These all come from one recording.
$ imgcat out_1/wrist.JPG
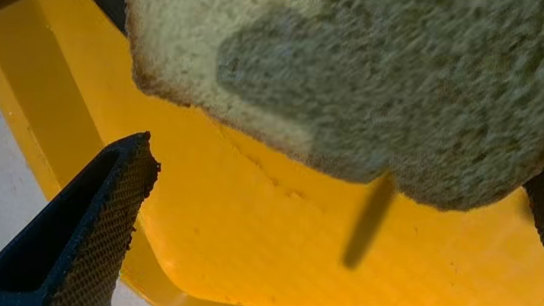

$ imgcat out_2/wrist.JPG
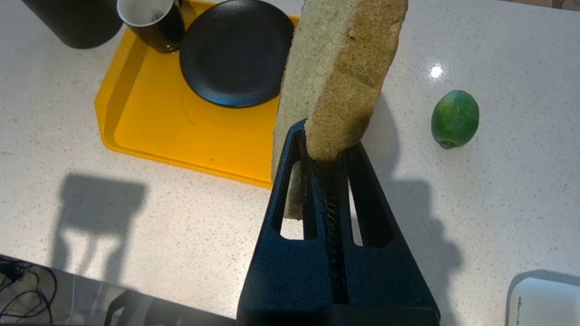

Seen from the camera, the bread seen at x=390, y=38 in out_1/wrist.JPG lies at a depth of 11 cm.
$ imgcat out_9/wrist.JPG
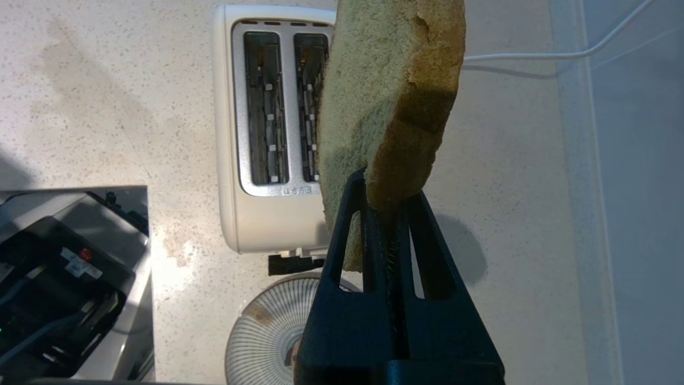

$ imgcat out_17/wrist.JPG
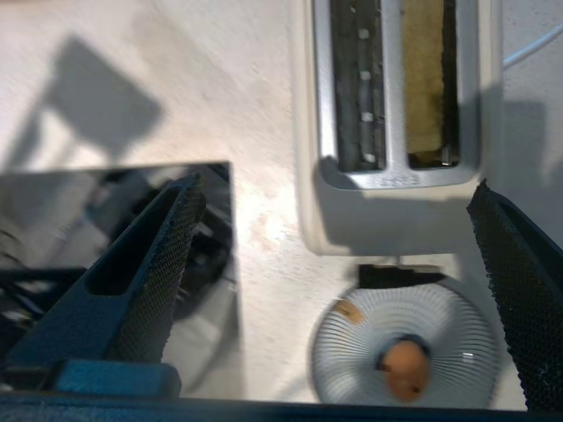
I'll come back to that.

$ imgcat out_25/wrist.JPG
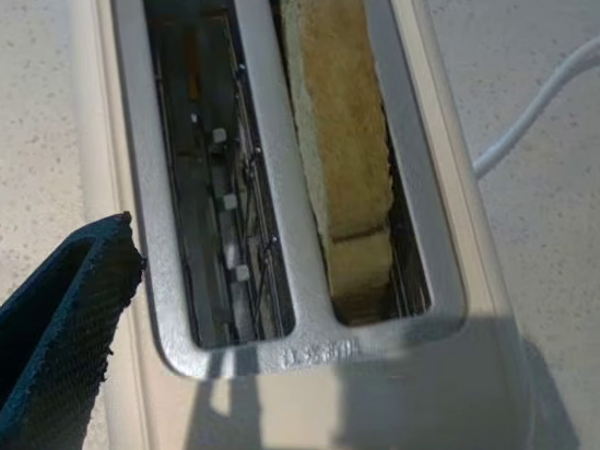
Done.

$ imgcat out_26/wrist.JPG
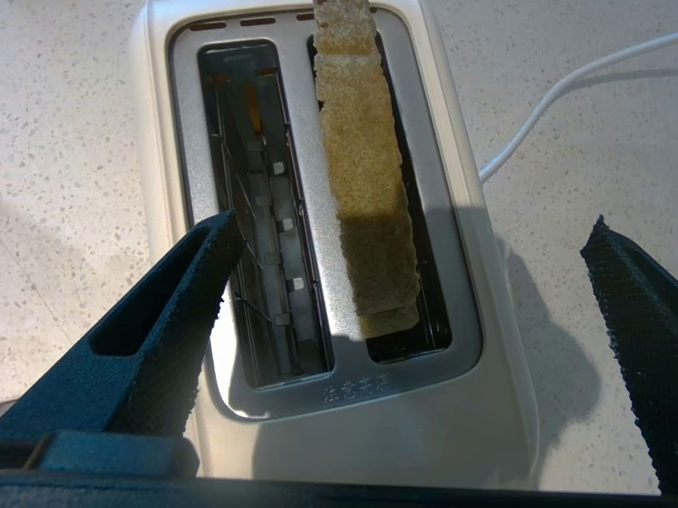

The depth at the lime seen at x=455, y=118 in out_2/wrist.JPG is 52 cm.
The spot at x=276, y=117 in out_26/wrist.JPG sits 18 cm from the camera.
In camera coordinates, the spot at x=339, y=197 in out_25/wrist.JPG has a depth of 17 cm.
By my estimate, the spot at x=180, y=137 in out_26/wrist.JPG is 17 cm from the camera.
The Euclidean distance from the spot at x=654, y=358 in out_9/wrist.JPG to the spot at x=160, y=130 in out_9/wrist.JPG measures 69 cm.
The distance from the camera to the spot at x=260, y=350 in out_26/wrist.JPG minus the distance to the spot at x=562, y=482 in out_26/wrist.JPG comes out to -15 cm.
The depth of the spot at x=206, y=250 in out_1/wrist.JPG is 25 cm.
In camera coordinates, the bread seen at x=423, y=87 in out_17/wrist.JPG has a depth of 22 cm.
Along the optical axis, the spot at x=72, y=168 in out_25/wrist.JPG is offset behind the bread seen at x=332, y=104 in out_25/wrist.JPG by 23 cm.
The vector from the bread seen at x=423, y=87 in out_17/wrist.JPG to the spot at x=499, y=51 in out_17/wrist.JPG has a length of 5 cm.
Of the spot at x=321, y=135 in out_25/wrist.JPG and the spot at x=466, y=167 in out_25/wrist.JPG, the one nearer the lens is the spot at x=321, y=135 in out_25/wrist.JPG.
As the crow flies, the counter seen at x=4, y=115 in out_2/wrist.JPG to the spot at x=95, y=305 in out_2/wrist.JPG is 94 cm.
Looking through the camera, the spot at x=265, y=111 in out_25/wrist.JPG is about 23 cm away.
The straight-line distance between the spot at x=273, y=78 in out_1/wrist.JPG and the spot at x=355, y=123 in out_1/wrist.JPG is 3 cm.
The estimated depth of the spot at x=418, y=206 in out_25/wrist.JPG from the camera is 22 cm.
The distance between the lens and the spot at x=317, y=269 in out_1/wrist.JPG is 21 cm.
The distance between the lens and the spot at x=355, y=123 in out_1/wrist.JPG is 12 cm.
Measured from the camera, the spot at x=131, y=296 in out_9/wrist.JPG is 97 cm away.
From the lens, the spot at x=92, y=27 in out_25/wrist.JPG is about 23 cm away.
